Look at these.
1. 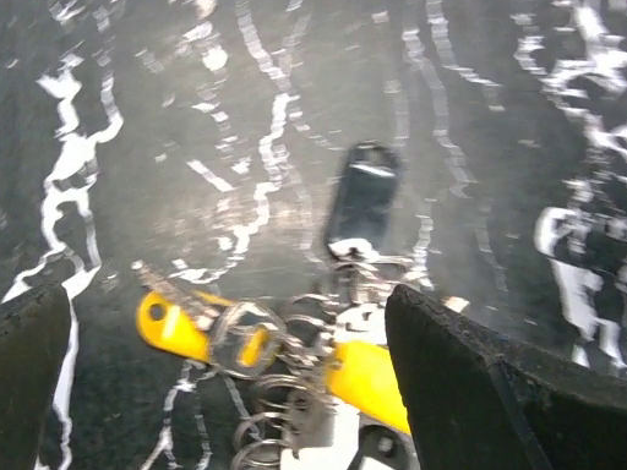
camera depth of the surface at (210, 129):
191 mm
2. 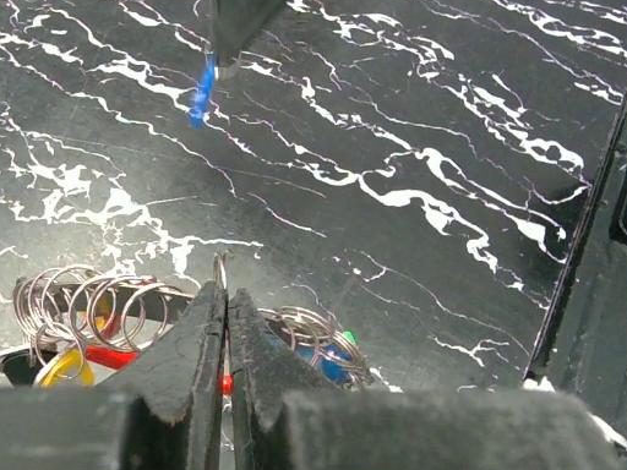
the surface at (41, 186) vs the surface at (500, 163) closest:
the surface at (41, 186)
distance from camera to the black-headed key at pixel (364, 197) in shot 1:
204 mm
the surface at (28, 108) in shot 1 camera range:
175 mm
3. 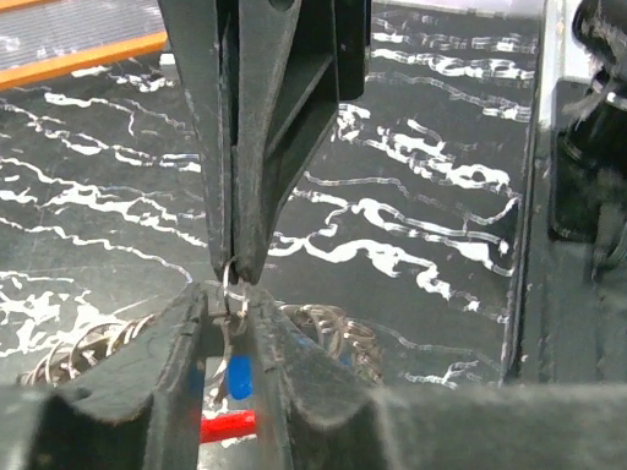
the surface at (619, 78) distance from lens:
372 mm
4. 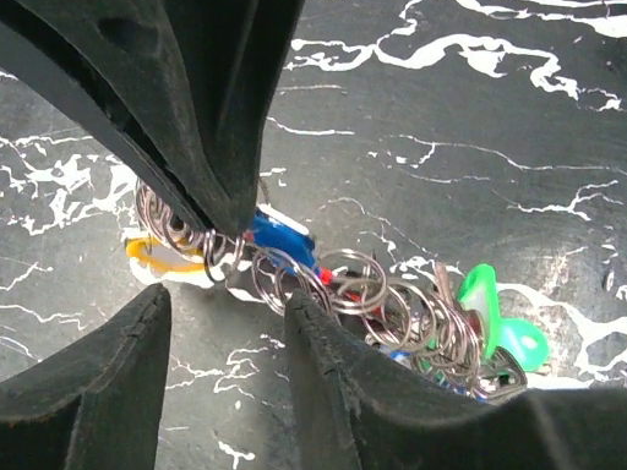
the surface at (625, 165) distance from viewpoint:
250 mm
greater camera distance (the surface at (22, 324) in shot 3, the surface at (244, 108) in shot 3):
the surface at (22, 324) in shot 3
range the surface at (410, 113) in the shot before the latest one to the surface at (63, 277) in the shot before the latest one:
317 mm
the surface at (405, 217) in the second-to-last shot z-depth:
391 mm
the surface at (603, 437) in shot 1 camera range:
68 mm
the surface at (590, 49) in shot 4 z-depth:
275 mm
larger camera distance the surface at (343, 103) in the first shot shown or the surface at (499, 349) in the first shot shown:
the surface at (343, 103) in the first shot shown
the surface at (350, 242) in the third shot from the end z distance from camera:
321 mm
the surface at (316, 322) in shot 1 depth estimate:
193 mm
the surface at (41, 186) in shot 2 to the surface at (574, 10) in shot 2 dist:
485 mm
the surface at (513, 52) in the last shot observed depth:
279 mm
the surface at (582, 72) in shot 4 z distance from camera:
270 mm
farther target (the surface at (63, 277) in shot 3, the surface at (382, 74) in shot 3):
the surface at (382, 74) in shot 3
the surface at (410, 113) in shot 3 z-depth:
476 mm
